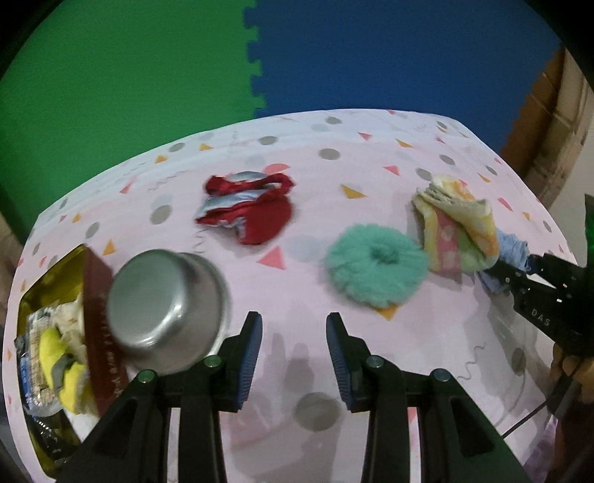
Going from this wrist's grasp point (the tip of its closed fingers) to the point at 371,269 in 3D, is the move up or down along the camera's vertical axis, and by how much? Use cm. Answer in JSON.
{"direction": "up", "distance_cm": 2.5}

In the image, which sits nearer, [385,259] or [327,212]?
[385,259]

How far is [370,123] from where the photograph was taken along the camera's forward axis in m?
0.368

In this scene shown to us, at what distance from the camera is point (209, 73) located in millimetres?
290

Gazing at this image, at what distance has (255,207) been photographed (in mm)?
192

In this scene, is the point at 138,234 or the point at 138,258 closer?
the point at 138,258

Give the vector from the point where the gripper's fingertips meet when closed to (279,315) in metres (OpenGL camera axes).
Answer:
(-0.010, -0.013, -0.046)

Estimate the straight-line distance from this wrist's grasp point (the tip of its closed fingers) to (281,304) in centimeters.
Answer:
5.3

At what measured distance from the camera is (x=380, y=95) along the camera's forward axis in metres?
0.392

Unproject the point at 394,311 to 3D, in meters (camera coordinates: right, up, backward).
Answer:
(0.086, -0.047, -0.174)

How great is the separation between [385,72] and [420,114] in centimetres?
14.6

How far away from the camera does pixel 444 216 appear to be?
0.594ft

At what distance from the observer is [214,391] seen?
65 mm

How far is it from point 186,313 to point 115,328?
0.066 m

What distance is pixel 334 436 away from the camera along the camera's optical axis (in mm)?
121

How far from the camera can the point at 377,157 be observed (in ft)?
0.982

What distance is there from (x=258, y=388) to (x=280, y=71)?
47.7cm

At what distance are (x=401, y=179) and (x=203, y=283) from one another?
27.0 centimetres

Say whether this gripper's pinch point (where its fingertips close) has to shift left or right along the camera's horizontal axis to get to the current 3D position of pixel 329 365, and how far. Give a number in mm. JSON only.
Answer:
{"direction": "right", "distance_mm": 27}

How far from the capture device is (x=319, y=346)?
16.1 centimetres

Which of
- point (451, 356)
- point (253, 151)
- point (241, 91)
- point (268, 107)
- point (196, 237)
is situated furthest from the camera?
point (268, 107)

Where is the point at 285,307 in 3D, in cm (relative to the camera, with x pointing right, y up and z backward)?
(-0.6, -4.1, -18.1)

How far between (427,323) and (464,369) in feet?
0.191

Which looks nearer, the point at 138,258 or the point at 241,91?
the point at 138,258

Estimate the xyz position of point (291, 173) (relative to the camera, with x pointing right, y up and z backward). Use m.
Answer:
(-0.002, 0.105, -0.277)

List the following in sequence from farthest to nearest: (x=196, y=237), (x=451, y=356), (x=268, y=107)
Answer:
(x=268, y=107) > (x=196, y=237) > (x=451, y=356)

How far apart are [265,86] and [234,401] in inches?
18.37
